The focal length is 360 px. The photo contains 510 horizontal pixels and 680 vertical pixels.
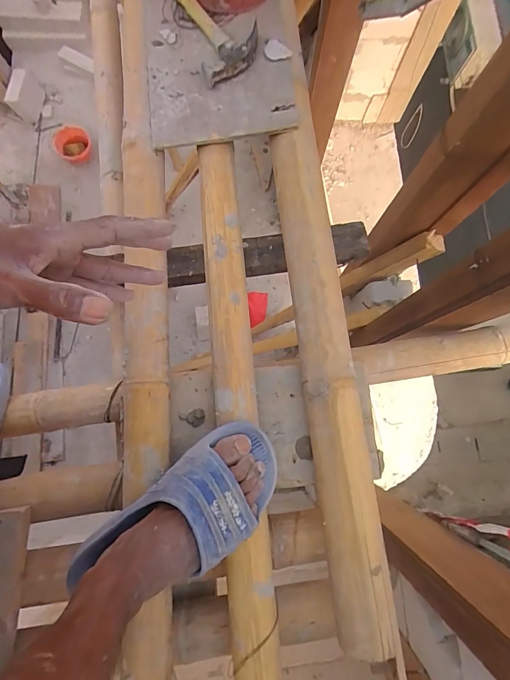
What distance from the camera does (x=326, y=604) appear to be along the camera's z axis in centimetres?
49.4

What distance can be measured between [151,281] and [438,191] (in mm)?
461

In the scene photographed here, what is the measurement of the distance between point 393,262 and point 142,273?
0.595m

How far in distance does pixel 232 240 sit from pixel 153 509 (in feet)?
1.127

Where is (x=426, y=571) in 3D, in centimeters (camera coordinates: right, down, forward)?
(27.2, 36.6, 58.1)

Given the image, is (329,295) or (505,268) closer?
(505,268)

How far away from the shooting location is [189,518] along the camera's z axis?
0.369 metres

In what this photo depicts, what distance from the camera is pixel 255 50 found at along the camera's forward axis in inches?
20.66

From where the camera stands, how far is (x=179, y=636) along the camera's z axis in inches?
19.22

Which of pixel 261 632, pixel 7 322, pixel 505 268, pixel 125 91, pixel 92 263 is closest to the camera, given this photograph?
pixel 92 263

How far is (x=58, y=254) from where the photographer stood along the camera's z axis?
0.249 m

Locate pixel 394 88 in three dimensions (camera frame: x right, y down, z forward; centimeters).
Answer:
(77.7, -140.3, 194.3)

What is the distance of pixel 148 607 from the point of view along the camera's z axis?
0.425m

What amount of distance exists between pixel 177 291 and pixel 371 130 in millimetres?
1566

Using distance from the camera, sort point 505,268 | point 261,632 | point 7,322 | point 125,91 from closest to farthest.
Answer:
point 505,268 → point 261,632 → point 125,91 → point 7,322

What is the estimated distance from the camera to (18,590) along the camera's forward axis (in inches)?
18.76

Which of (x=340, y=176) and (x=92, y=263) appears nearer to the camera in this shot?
(x=92, y=263)

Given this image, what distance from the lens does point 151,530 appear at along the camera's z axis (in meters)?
0.370

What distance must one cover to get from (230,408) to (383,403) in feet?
6.030

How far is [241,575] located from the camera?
1.412 ft

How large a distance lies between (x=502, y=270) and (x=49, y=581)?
0.663m

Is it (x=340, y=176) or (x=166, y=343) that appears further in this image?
(x=340, y=176)

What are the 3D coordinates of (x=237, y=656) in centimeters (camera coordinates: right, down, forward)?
(-1.9, 34.9, 41.4)
